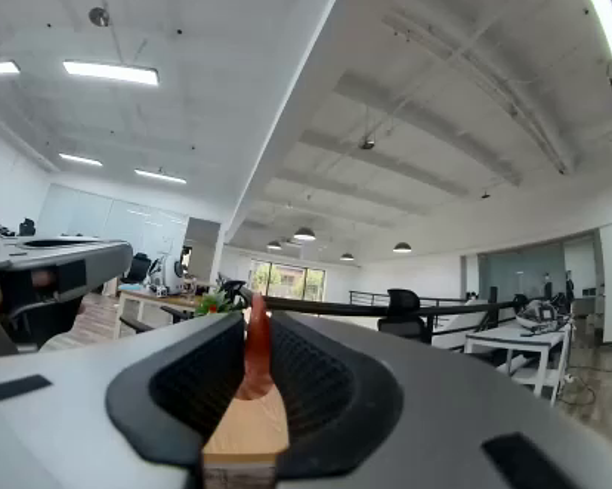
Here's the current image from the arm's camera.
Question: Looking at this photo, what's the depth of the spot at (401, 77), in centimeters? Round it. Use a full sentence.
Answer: The range from the camera to the spot at (401, 77) is 233 cm.

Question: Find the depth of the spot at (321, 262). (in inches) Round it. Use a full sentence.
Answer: The spot at (321, 262) sits 297 in from the camera.

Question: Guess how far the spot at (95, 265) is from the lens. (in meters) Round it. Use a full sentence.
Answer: From the viewpoint of this photo, the spot at (95, 265) is 0.12 m away.

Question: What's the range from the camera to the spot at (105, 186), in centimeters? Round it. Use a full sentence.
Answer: The depth of the spot at (105, 186) is 431 cm.

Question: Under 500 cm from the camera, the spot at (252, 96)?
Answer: yep

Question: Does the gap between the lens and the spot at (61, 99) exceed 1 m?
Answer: yep

